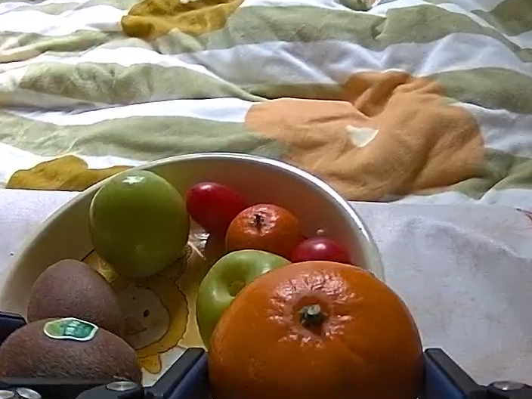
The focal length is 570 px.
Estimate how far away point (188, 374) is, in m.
0.12
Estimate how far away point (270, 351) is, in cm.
12.0
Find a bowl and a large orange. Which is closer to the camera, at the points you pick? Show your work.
Bowl: pixel (157, 304), depth ≈ 28.8 cm
Large orange: pixel (317, 356), depth ≈ 11.8 cm
Compare the depths: 11.8 < 28.8
Answer: large orange
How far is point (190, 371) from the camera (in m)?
0.12
